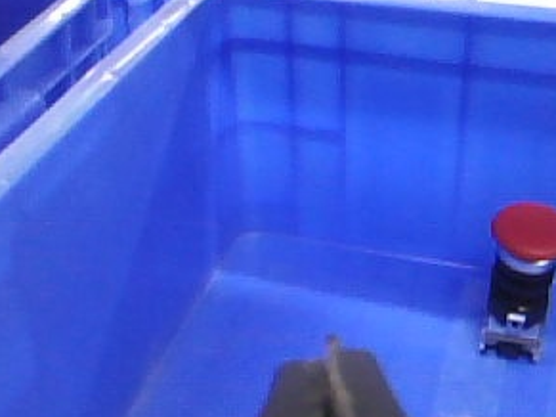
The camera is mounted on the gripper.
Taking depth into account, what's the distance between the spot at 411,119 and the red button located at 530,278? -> The red button located at 530,278 lies at a distance from the spot at 411,119 of about 10.2 cm.
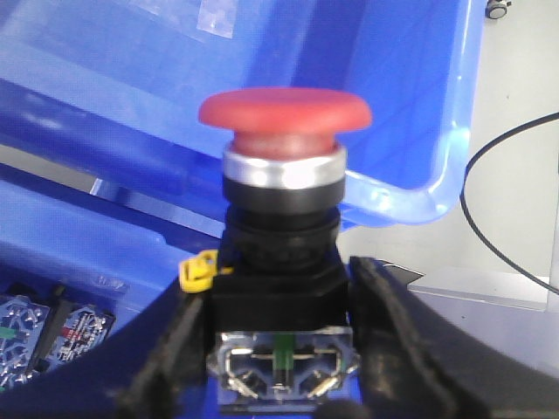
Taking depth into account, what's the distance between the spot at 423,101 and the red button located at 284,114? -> The red button located at 284,114 lies at a distance from the spot at 423,101 of about 15.0 cm.
